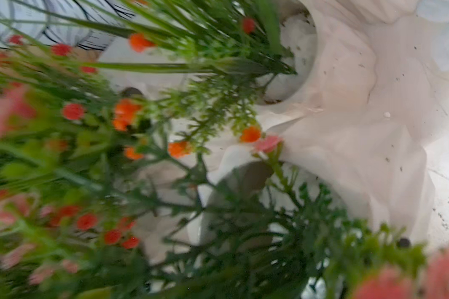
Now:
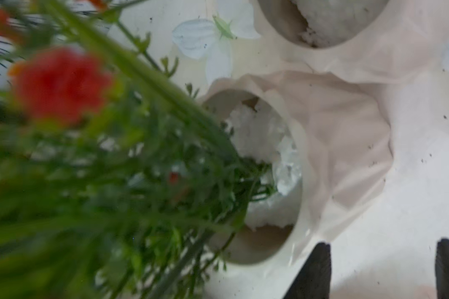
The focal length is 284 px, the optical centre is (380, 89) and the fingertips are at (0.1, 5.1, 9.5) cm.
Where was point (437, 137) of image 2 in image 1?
[409, 62]
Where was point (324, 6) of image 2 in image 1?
out of view
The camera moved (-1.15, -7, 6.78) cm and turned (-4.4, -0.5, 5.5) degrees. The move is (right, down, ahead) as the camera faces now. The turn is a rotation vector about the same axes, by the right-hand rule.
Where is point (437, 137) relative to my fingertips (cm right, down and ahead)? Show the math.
In image 1: (409, 62)
Lens distortion: small
Without the rotation = (409, 62) rotated by (4.4, 0.5, -5.5) degrees = (408, 37)
Disparity in y = 37 − 137 = -100 px
Pixels from centre = 37 − 89 = -52 px
Depth = (focal length × move down − pixels from centre × move ahead) / disparity = (284 × (-7) − (-52) × 6.78) / (-100) = (-1988 − (-352.56)) / (-100) = -1635.44 / (-100) = 16.4 cm
Right of the camera ≈ 3.3 cm
Down from the camera ≈ 2.6 cm
From the fingertips = (right, down, depth) − fingertips = (3.3, 2.6, 16.4) − (0.1, 5.1, 9.5) = (3.2, -2.5, 6.9) cm
Between the fingers? no
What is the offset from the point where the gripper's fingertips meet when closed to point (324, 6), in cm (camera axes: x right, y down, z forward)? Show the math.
In image 1: out of view, so can't triangulate
Depth by eye ≈ 13.0 cm
Right of the camera ≈ -2.6 cm
Down from the camera ≈ -3.6 cm
From the fingertips = (right, down, depth) − fingertips = (-2.6, -3.6, 13.0) − (0.1, 5.1, 9.5) = (-2.7, -8.7, 3.5) cm
Between the fingers? no
